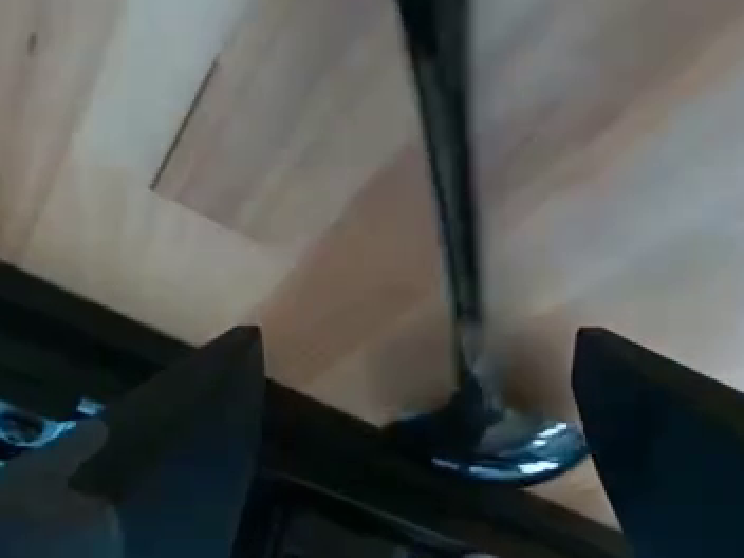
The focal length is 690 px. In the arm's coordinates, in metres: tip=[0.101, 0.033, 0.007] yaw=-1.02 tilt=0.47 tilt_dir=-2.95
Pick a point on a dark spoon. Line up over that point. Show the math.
Dark spoon: pixel (440, 180)
Where the gripper would land: (442, 244)
Offset right in the picture ≈ -0.002 m
Offset up in the picture ≈ 0.014 m
Picture right, in the arm's axes = (cos(yaw), sin(yaw)) = (cos(-1.02), sin(-1.02)) = (0.523, -0.852)
Picture up, in the arm's axes = (-sin(yaw), cos(yaw)) = (0.852, 0.523)
Move = offset right · picture right + offset up · picture up = -0.002 · (0.523, -0.852) + 0.014 · (0.852, 0.523) = (0.011, 0.009) m
Goal = tip + move = (0.101, 0.033) + (0.011, 0.009) = (0.112, 0.042) m
Distance to move = √(0.011² + 0.009²) = 0.014 m
Lined up already (within 0.02 m)? 0.014 < 0.02, so yes
